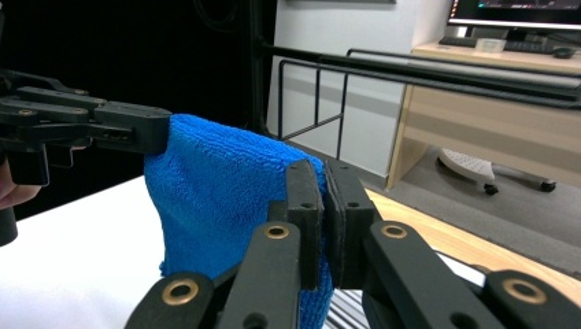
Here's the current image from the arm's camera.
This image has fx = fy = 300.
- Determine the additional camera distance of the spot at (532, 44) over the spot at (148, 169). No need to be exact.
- 1.1 m.
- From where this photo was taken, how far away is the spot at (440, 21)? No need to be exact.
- 1.5 m.
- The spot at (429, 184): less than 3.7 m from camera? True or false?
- True.
